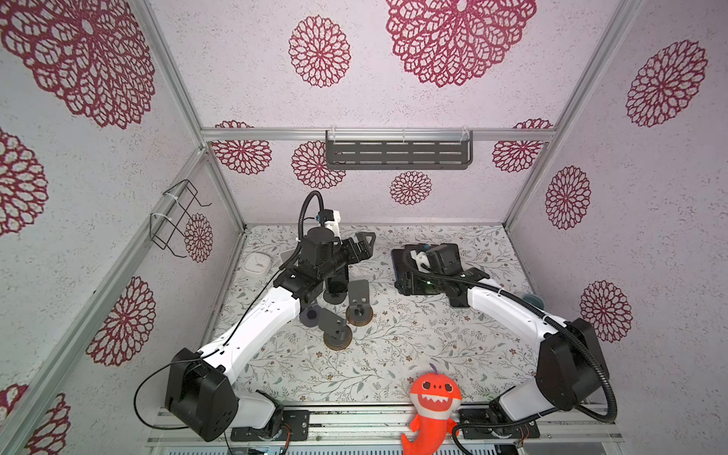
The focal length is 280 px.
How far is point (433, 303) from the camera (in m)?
1.00
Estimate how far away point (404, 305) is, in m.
0.99
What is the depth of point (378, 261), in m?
1.12
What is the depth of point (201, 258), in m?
1.00
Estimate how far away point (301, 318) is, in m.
0.95
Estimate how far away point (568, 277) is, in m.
0.93
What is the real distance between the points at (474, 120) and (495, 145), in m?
0.14
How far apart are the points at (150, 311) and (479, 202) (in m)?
1.22
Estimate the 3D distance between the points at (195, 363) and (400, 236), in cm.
91.2
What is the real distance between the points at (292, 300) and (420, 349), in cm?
52.7
